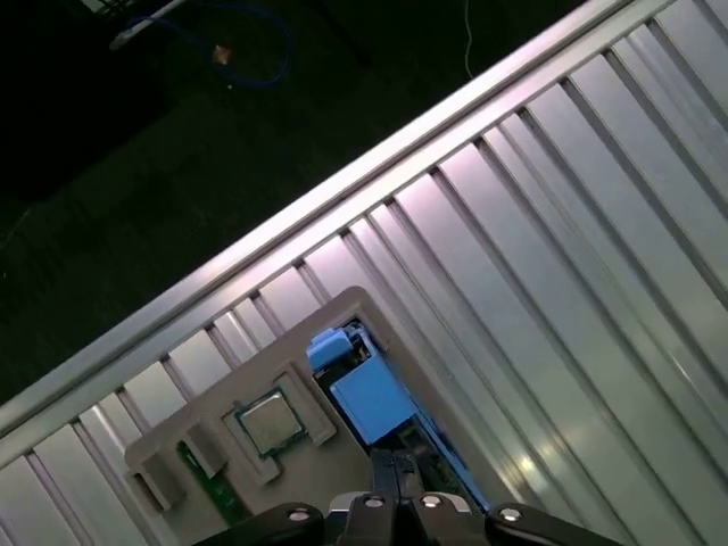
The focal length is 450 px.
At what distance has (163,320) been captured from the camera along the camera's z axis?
0.327m

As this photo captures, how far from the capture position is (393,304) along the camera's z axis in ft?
1.066

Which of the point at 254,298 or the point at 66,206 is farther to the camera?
the point at 66,206

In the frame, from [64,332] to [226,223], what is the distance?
1.666 ft

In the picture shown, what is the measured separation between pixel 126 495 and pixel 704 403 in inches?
16.44

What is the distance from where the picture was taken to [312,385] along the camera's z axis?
31.3 cm

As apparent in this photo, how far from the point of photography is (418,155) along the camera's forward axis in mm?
331

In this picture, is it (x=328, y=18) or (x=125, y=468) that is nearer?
(x=125, y=468)

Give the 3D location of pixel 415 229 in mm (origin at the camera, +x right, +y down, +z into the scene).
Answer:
(37, -35, 326)

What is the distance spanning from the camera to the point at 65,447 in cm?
32.0

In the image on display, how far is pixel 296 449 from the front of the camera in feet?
1.020

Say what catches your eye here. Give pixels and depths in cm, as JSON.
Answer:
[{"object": "disk", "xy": [371, 398], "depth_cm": 16.4}]

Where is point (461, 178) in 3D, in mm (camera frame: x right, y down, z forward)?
(71, -73, 329)

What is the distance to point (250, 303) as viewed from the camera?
0.325 m

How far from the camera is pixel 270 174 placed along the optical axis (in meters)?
1.154

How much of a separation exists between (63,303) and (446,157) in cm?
118.1

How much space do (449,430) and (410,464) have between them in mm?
177

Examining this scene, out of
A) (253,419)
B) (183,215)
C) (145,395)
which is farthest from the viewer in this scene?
(183,215)
